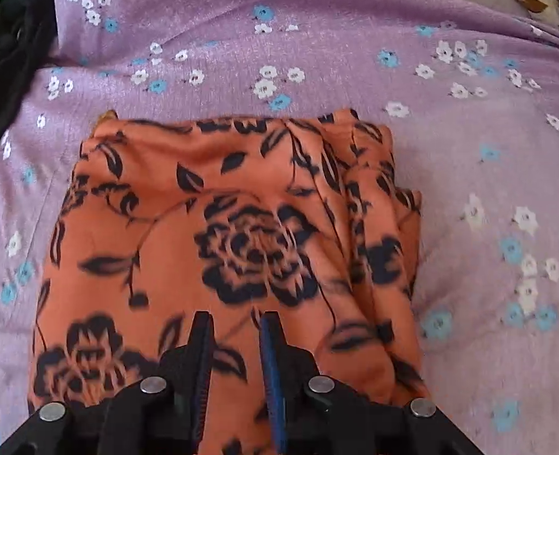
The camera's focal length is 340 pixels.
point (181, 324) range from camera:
6.3 inches
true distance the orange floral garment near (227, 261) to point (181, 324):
1.7 inches
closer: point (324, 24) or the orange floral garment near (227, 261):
the orange floral garment near (227, 261)
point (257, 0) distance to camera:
13.3 inches
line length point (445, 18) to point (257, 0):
9.1 inches
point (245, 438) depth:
5.2 inches
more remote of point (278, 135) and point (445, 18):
point (445, 18)
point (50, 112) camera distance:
13.4 inches
